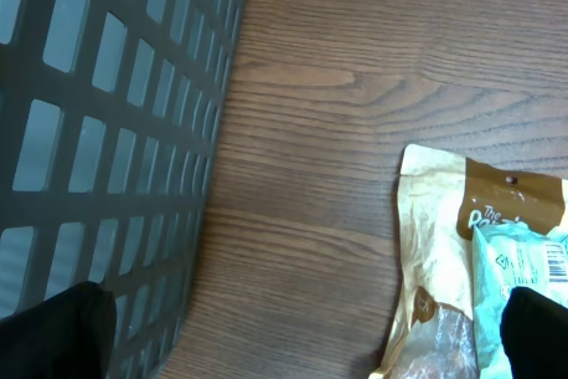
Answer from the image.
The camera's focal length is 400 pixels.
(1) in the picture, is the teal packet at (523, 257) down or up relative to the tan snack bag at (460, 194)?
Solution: down
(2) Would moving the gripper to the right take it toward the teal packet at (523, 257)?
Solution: yes
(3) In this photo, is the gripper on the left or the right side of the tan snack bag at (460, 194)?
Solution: left
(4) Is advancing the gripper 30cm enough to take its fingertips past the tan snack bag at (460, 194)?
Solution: yes
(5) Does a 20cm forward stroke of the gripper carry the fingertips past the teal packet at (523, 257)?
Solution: yes
